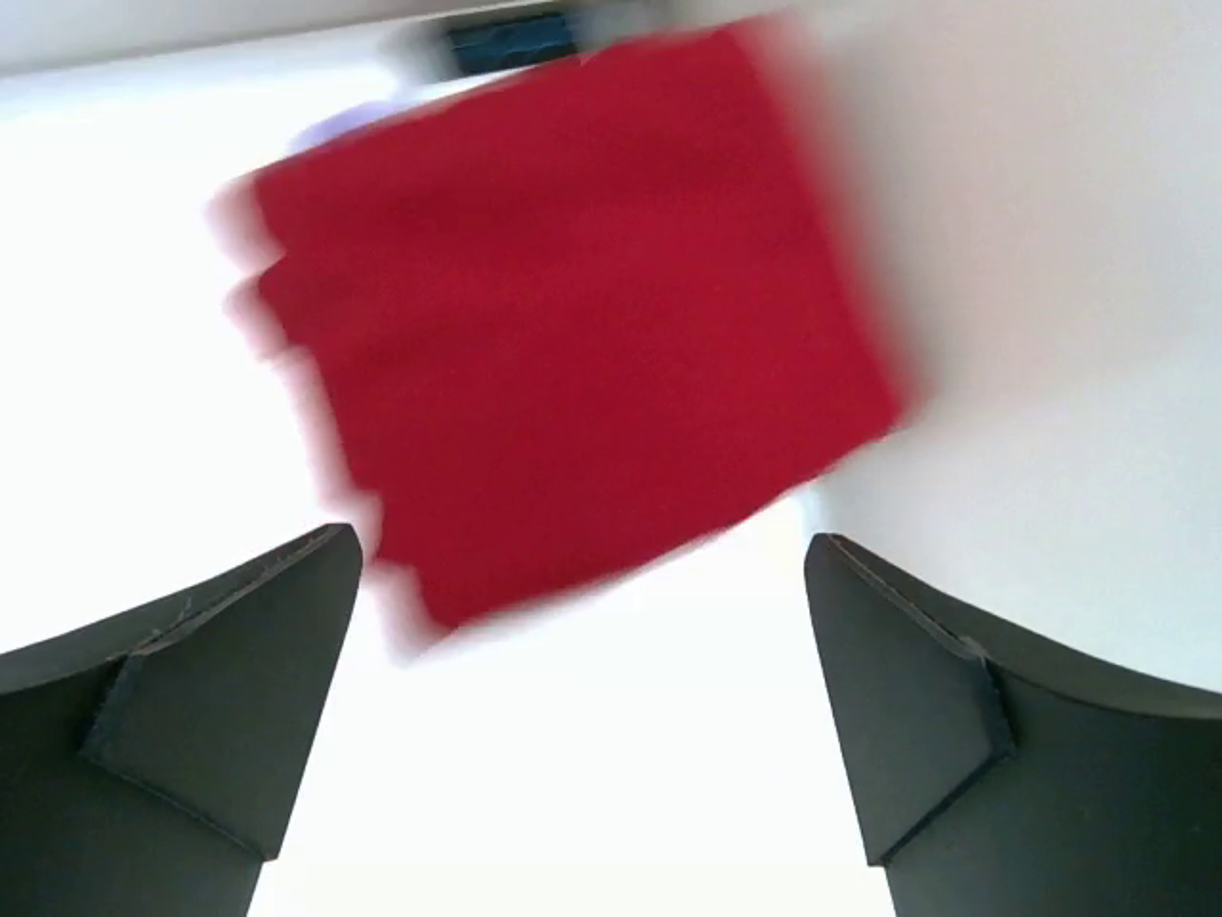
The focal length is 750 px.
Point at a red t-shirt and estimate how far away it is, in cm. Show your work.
Position in the image: (571, 306)
Edges: (329, 410), (844, 224)
Span in pixels = sqrt((844 - 329)^2 + (410 - 224)^2) = 548 px
Real span: about 25.0 cm
Distance = focal length * real span / span in pixels = 750 * 25.0 / 548 = 34.2 cm
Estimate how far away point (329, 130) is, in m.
0.38
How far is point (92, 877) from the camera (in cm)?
7.7
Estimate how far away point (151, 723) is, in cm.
8.4
